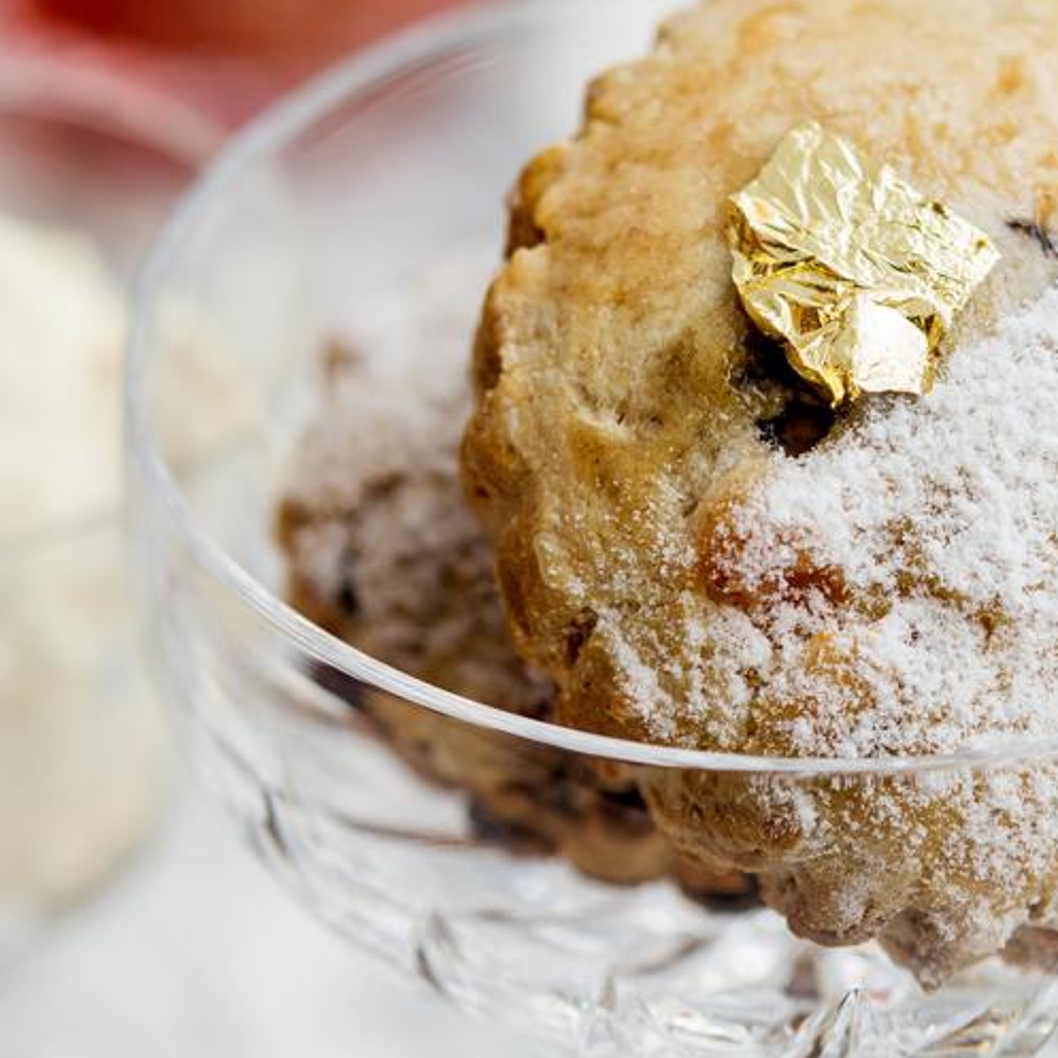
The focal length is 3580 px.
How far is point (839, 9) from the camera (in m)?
0.258
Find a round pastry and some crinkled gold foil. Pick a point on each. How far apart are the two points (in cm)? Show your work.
Round pastry: pixel (445, 626), depth ~ 26.4 cm
Crinkled gold foil: pixel (850, 267), depth ~ 24.0 cm
Gap in the image plane ~ 3.7 cm
Depth gap = 26.4 - 24.0 = 2.4 cm
Distance = sqrt(gap in the image plane**2 + depth gap**2) = sqrt(3.7**2 + 2.4**2) = 4.4 cm
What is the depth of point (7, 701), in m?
0.313
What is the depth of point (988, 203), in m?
0.248
